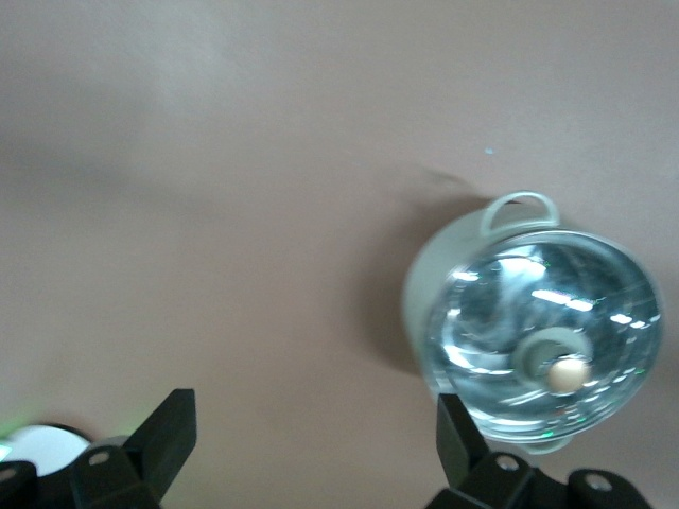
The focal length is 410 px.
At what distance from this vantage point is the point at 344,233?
52.4 centimetres

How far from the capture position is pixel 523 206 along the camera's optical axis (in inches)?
17.66

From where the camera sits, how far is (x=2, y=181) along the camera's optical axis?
0.52 meters

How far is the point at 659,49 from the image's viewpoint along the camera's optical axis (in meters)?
0.46

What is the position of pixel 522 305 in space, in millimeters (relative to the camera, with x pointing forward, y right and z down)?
(502, 220, 57)

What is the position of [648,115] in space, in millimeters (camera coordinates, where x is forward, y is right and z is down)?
(475, 357, -168)

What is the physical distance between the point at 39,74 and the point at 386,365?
1.845ft

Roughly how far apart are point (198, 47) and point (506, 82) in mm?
354

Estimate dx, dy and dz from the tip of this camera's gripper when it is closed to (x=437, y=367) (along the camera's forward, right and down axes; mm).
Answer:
(260, 108, 50)

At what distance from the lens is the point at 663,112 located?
47.4 centimetres

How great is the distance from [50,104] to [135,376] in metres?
0.38

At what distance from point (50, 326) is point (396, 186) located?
20.30 inches

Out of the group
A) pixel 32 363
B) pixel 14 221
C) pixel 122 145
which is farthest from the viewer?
pixel 32 363

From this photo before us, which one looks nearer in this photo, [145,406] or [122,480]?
[122,480]

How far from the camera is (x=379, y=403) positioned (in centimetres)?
59.5

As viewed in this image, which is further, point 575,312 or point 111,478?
point 575,312

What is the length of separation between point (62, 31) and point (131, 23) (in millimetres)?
80

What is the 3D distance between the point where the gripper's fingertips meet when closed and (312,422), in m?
0.48

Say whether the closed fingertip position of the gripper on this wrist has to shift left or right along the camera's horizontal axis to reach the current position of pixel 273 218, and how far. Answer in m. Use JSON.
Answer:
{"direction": "left", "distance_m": 0.078}

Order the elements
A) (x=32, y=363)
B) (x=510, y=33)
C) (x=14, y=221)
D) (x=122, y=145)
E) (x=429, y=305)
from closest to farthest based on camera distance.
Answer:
(x=429, y=305)
(x=510, y=33)
(x=122, y=145)
(x=14, y=221)
(x=32, y=363)

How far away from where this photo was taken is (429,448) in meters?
0.62

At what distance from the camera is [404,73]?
46.8 centimetres

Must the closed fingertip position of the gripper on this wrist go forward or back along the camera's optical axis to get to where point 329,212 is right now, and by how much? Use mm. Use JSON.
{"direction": "forward", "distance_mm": 353}

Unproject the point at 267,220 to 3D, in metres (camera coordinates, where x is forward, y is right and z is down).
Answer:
(0.522, -0.095, -0.049)

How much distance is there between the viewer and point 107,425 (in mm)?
621

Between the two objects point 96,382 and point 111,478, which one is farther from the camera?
point 96,382

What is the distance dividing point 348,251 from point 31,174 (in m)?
0.41
